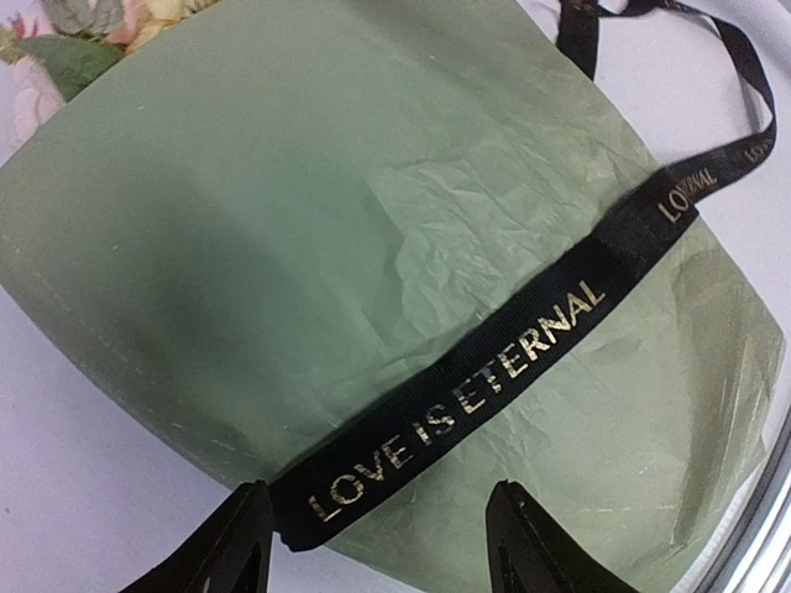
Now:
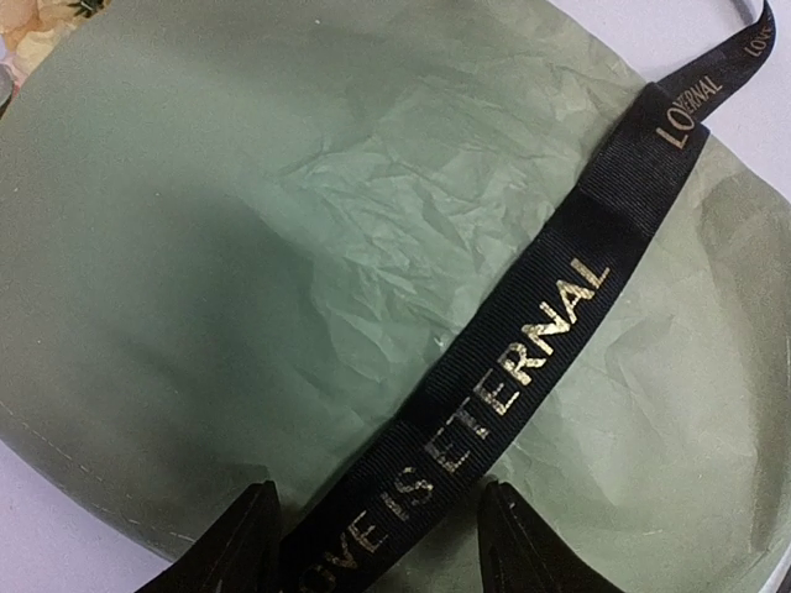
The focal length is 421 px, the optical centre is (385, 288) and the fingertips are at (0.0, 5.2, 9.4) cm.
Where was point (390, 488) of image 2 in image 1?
[421, 419]
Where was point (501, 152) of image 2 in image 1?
[544, 195]
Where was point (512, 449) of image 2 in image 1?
[515, 408]
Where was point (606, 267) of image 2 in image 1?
[603, 292]
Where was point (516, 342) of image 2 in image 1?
[532, 328]
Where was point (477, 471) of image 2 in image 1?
[486, 416]
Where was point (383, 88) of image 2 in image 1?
[474, 125]
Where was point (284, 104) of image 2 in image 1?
[403, 115]
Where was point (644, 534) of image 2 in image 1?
[598, 510]
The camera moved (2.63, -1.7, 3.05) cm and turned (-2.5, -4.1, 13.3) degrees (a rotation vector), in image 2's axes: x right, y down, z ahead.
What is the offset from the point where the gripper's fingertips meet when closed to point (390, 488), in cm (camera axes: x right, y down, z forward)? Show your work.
In image 1: (421, 419)
Lens distortion: too large to triangulate
Depth ≈ 8.7 cm
Right of the camera ≈ 0.1 cm
Down from the camera ≈ 4.5 cm
Offset = (right, down, depth) − fingertips = (0.1, 4.5, 8.7) − (0.0, 5.2, 9.4) = (0.1, -0.7, -0.7) cm
Would closing now pinch that exact spot? yes
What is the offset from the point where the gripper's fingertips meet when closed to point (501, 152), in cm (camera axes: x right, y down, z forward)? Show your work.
In image 1: (544, 195)
Lens distortion: too large to triangulate
Depth ≈ 10.1 cm
Right of the camera ≈ 3.0 cm
Down from the camera ≈ -3.5 cm
Offset = (right, down, depth) − fingertips = (3.0, -3.5, 10.1) − (0.0, 5.2, 9.4) = (3.0, -8.7, 0.7) cm
Would closing now pinch that exact spot? no
